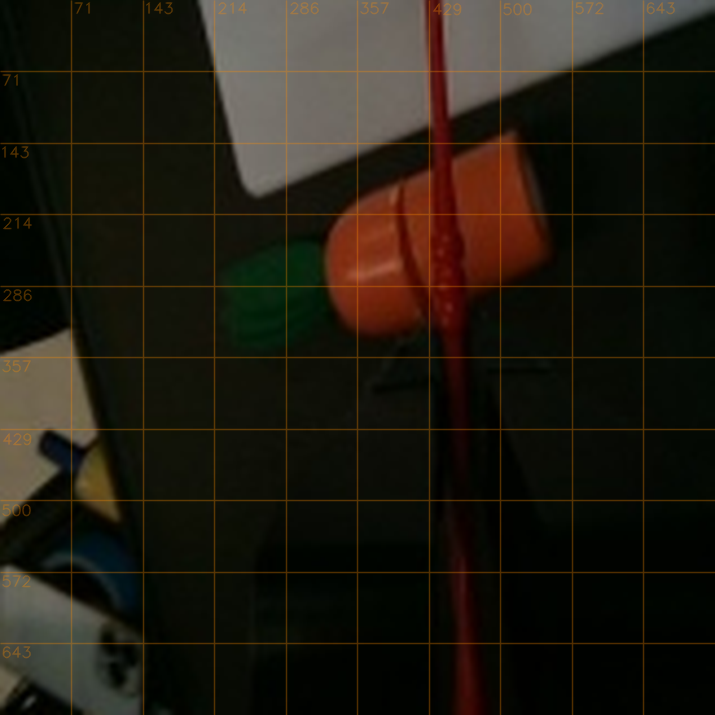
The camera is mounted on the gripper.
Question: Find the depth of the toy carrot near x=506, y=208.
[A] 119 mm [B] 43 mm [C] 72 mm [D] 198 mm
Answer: D

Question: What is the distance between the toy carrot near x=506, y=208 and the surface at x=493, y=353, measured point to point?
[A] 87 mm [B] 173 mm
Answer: A

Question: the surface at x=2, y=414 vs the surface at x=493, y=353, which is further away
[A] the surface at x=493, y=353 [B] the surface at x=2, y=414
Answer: B

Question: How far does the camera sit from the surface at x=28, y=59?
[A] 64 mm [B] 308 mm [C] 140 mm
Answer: B

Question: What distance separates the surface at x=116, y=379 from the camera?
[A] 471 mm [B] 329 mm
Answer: B

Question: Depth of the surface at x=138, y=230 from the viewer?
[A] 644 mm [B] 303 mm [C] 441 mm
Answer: B

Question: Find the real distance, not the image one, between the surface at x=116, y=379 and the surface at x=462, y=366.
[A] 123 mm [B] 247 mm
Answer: B

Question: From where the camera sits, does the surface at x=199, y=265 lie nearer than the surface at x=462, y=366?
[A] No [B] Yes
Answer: A

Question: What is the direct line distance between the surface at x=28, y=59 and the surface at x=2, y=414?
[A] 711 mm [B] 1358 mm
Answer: B

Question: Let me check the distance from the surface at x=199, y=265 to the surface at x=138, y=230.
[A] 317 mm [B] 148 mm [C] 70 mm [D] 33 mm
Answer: D

